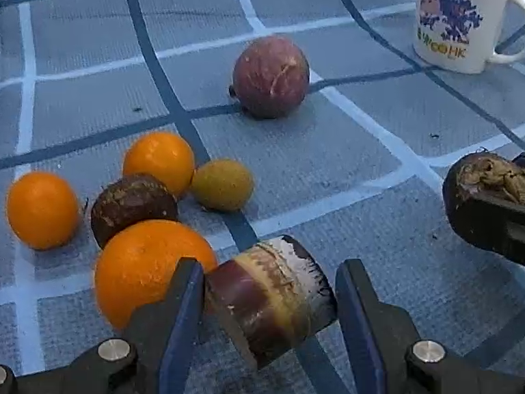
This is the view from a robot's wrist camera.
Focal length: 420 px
If this image had been mistakenly mirrored left-to-right, on which side of the small longan-like fruit at (222, 184) would the white printed mug appear, left or right?
Answer:
Left.
Is this statement true or false: the white printed mug is not to the right of the sugarcane segment?
Answer:
False.
If the sugarcane segment were knocked directly away from the dark passion fruit at (135, 208), would it slide toward the left or right edge of the picture?
Answer:
Right.
Is it true or false that the dark passion fruit at (135, 208) lies on the side of the small longan-like fruit at (222, 184) opposite the right?
Answer:
True.
A caption banner slides in from one edge of the photo. From which edge, bottom or top, must it come to cover the white printed mug before the small longan-like fruit at (222, 184)?
Answer:
Top.
